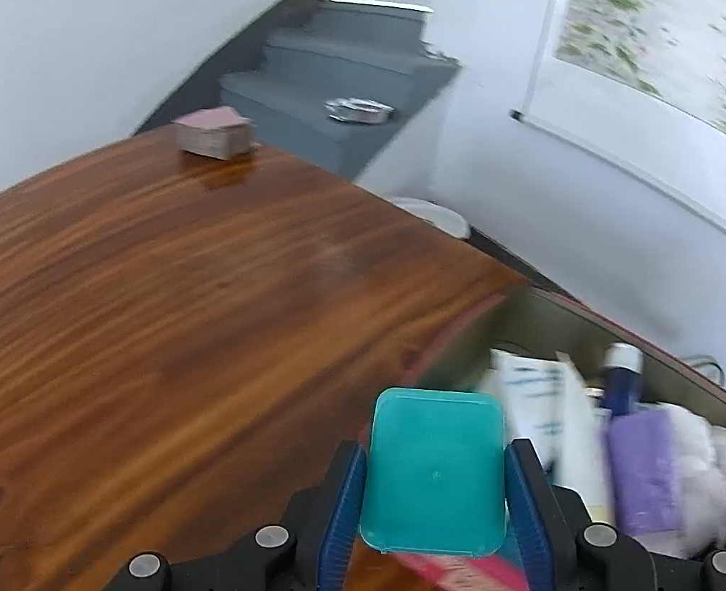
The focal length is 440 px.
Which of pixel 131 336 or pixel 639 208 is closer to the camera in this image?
pixel 131 336

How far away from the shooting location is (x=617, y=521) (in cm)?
14.3

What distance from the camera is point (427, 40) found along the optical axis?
1.343 meters

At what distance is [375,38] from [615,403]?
1.736 meters

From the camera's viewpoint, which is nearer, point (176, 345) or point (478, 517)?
point (478, 517)

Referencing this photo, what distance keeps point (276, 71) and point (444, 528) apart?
6.424ft

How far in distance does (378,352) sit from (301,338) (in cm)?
5.4

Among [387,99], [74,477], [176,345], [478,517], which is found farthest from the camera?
[387,99]

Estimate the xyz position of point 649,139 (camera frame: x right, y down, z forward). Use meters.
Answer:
(0.695, -0.416, 0.885)

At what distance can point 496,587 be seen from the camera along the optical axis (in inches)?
5.40

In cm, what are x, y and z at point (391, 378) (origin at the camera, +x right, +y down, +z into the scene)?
(1.7, 5.2, 27.4)

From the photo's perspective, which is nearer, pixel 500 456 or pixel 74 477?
pixel 500 456

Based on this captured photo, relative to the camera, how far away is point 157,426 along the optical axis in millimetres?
232

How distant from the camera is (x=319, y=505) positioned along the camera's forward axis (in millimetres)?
90

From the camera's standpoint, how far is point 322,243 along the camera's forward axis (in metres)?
0.390

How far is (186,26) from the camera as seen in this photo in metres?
1.441

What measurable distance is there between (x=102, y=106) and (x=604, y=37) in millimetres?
1715

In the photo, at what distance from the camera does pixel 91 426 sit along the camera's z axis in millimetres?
225

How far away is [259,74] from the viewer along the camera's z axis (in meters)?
1.743

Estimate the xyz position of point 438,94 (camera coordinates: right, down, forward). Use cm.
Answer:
(22.1, -65.7, 130.5)

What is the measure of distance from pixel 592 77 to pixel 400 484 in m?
1.197

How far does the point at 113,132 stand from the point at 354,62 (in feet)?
3.244

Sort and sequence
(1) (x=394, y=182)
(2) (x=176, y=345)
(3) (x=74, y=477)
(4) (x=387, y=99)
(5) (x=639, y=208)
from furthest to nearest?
(1) (x=394, y=182), (4) (x=387, y=99), (5) (x=639, y=208), (2) (x=176, y=345), (3) (x=74, y=477)
